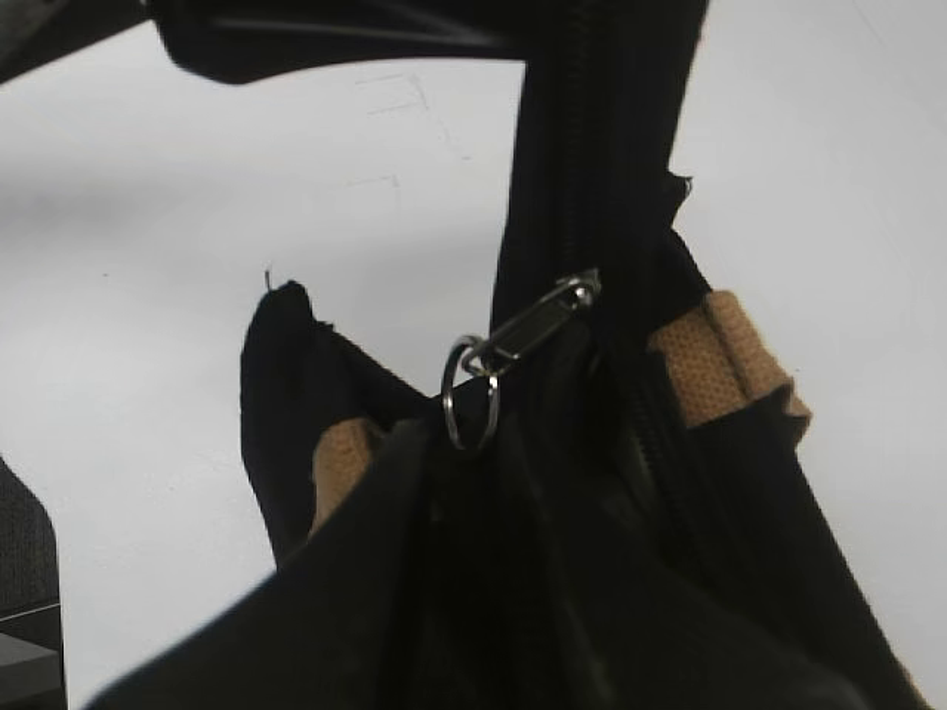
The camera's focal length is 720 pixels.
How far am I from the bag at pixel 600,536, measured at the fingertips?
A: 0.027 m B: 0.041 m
B
